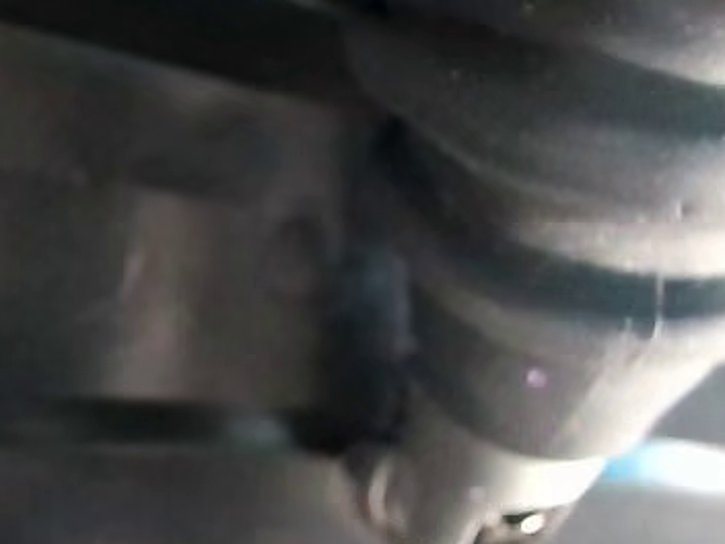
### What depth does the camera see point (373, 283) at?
Approx. 10.7 cm.

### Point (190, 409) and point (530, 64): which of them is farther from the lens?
Point (190, 409).

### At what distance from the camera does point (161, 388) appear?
Approx. 10.3 cm.

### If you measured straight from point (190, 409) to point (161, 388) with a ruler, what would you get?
Approx. 0.6 cm.

